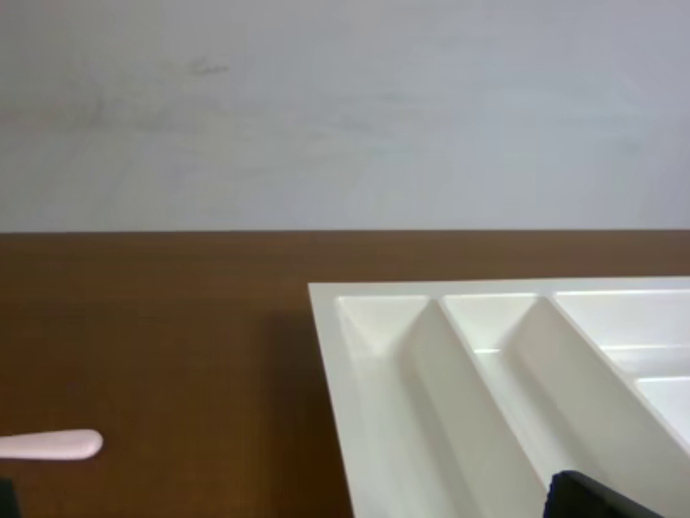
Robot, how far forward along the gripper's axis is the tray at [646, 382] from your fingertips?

20.8 cm in the pointing direction.

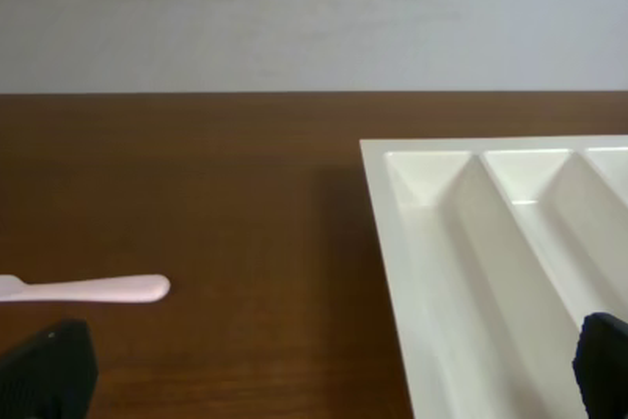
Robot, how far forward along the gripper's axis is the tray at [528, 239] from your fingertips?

19.3 cm in the pointing direction.

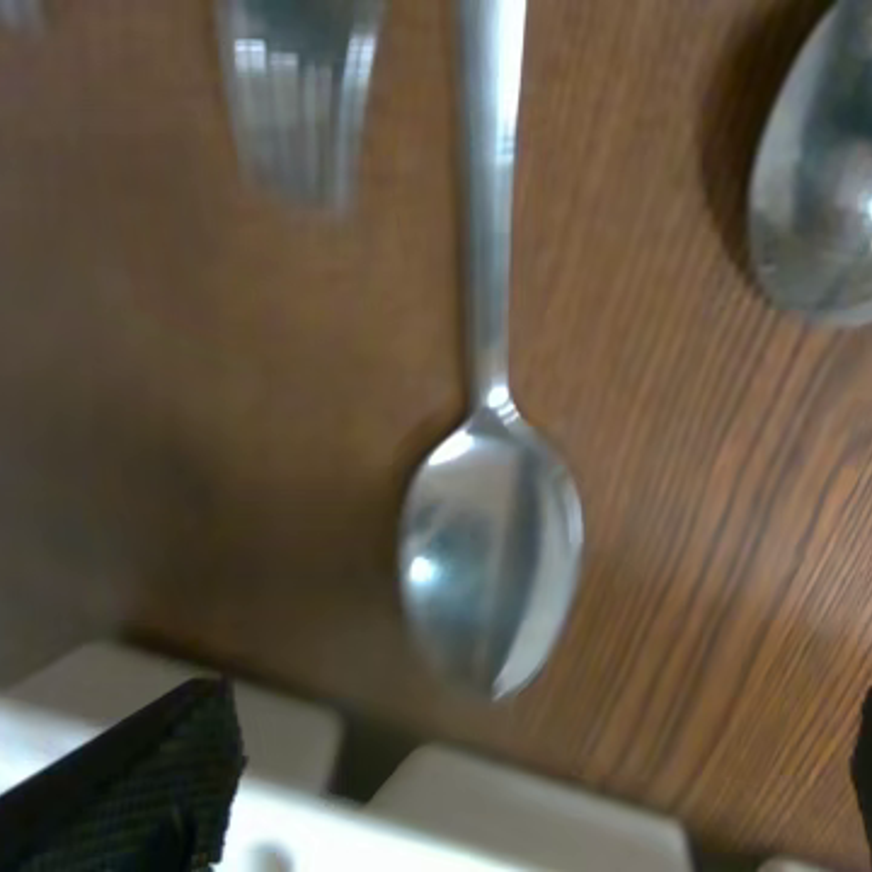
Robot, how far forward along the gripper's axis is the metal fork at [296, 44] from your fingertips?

9.2 cm in the pointing direction.

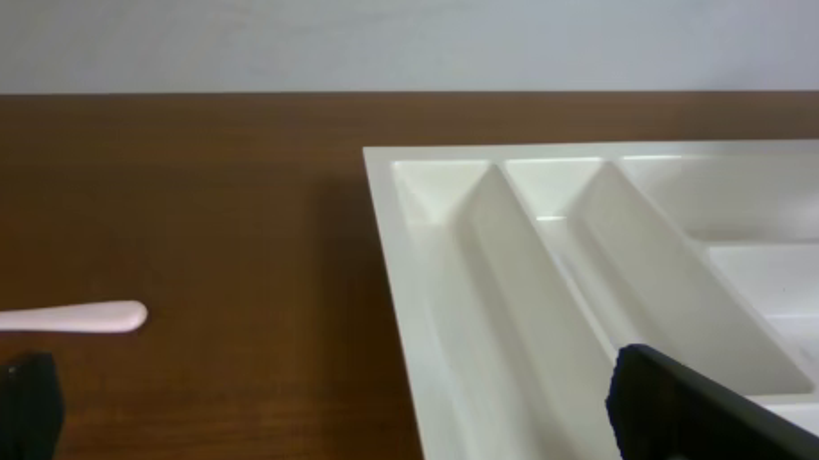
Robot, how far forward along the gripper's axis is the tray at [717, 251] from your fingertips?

20.8 cm in the pointing direction.

